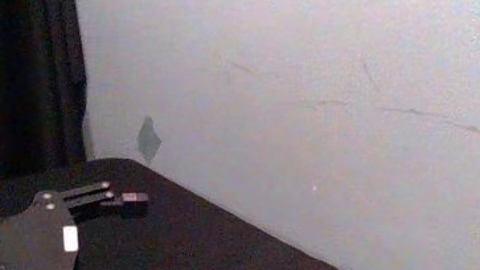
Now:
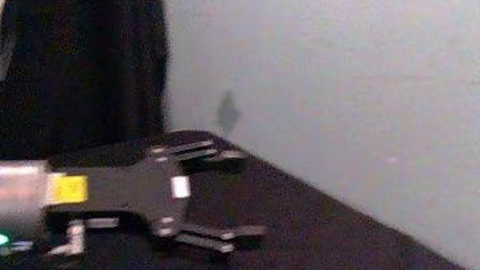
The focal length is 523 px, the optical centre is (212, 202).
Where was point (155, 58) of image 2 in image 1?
[71, 82]
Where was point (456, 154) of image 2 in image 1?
[375, 182]
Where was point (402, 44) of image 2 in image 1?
[316, 69]
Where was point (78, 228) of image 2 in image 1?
out of view
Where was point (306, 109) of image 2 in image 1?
[225, 135]
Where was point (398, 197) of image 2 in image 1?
[321, 226]
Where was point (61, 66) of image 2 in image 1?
out of view
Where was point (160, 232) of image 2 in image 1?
out of view
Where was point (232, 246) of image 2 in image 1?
out of view
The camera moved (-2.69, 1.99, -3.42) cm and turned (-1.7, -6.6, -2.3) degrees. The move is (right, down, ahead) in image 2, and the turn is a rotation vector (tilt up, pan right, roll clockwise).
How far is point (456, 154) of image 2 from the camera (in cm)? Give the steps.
Match in image 1: (375, 182)
Lens distortion: small
Without the rotation = (375, 182) rotated by (1.7, 6.6, 2.3) degrees = (445, 173)
Disparity in y = 173 - 154 = 19 px
Pixels from centre = 173 - 202 = -29 px
Depth = (focal length × move down - pixels from centre × move ahead) / disparity = (523 × 1.99 - (-29) × (-3.42)) / 19 = (1040.77 - 99.18) / 19 = 941.59 / 19 = 49.6 cm
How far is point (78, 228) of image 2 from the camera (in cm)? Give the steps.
Match in image 1: out of view, so can't triangulate
Estimated depth ≈ 34.6 cm
